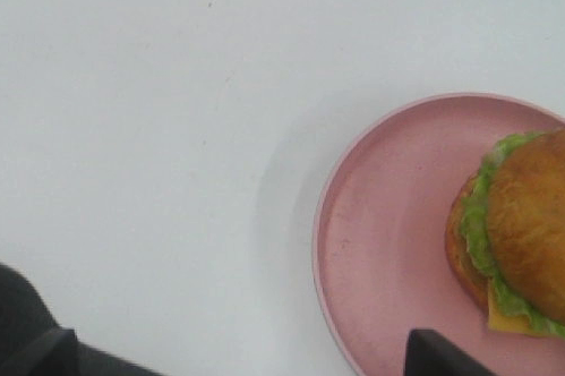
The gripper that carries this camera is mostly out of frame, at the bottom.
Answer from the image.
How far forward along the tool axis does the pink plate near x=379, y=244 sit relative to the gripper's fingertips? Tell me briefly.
20.5 cm from the fingertips.

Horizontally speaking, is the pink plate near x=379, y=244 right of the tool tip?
yes

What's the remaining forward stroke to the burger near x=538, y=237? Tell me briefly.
Around 11.3 cm forward.

